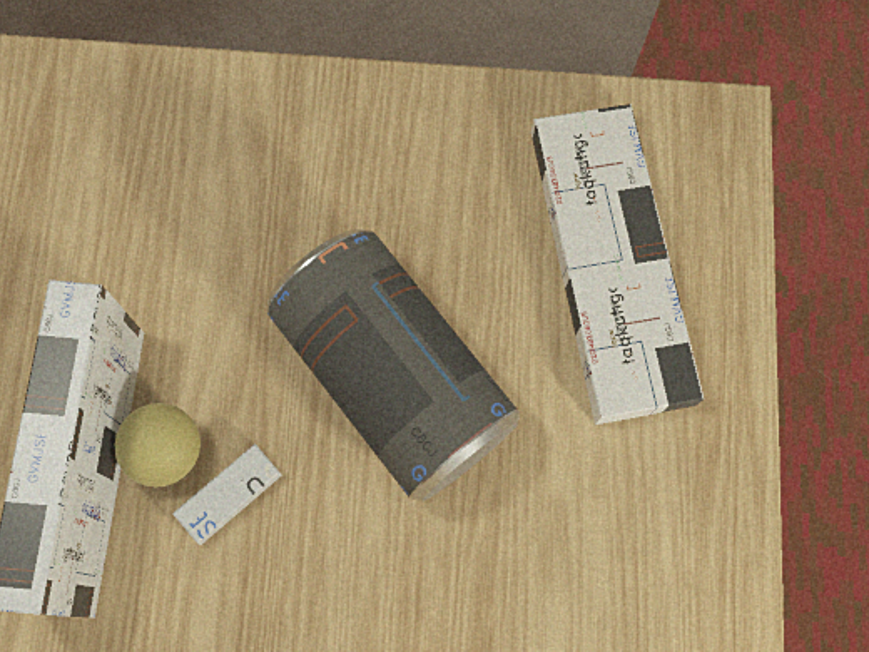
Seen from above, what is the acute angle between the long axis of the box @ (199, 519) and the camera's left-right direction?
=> 41°
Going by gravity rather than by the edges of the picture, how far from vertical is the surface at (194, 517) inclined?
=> 90°
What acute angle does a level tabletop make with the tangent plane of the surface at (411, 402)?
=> 14°
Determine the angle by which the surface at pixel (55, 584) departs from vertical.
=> 0°
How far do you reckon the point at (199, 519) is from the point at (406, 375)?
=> 5.0 inches
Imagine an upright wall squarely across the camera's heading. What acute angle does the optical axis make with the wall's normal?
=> 76°
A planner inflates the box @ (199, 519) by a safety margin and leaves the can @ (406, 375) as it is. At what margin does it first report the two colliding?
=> 1.7 inches
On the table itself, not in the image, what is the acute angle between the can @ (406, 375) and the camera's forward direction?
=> 42°
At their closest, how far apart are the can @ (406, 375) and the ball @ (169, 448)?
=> 2.3 inches
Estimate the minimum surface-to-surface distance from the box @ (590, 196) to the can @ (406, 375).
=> 1.6 inches
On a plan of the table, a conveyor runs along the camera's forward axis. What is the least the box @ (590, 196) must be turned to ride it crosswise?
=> 80°
